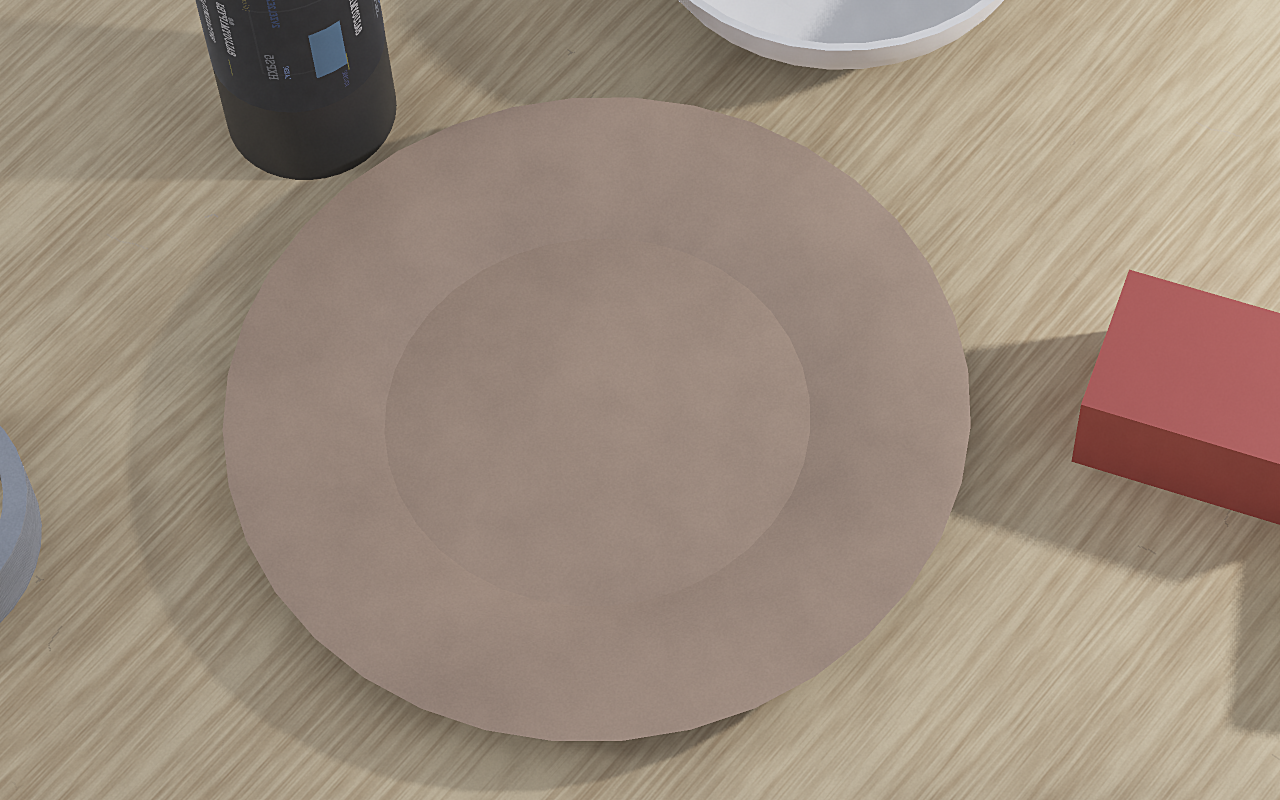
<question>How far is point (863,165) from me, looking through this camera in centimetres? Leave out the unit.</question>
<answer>108.4</answer>
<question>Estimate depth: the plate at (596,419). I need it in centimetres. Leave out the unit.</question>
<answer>103.1</answer>
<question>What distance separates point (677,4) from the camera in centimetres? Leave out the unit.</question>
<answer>112.3</answer>
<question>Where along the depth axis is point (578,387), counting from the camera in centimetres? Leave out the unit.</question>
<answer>103.8</answer>
